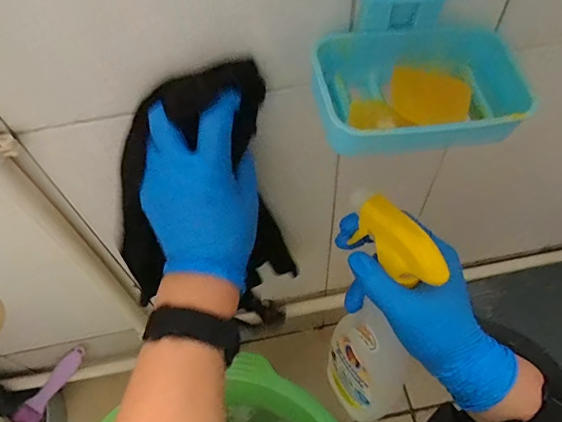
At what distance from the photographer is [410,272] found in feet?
0.94

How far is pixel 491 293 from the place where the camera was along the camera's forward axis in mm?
639

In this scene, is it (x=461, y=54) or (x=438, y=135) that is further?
(x=461, y=54)

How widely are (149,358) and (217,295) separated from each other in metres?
0.06

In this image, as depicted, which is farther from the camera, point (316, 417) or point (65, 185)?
point (316, 417)

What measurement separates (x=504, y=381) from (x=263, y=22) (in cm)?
29.7

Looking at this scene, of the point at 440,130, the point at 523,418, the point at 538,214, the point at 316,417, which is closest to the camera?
the point at 440,130

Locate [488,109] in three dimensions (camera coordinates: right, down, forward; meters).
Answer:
(0.134, -0.065, 0.280)

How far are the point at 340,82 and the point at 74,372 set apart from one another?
0.63m

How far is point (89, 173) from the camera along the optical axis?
0.35 metres

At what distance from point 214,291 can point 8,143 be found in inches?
7.10

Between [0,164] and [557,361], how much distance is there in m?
0.71

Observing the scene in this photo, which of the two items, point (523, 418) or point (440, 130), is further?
point (523, 418)

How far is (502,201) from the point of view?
73.7 cm

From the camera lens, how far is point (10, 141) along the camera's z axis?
0.31 meters

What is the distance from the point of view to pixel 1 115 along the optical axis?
0.31m

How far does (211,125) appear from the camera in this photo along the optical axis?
0.934ft

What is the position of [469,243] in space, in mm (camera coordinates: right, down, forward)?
(362, 64, 815)

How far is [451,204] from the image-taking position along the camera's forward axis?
797 millimetres

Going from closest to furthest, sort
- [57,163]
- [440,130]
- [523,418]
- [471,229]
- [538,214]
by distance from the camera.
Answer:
[440,130]
[523,418]
[57,163]
[538,214]
[471,229]

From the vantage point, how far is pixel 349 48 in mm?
287

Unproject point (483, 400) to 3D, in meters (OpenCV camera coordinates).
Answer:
(0.141, 0.132, 0.288)

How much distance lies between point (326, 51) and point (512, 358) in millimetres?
247
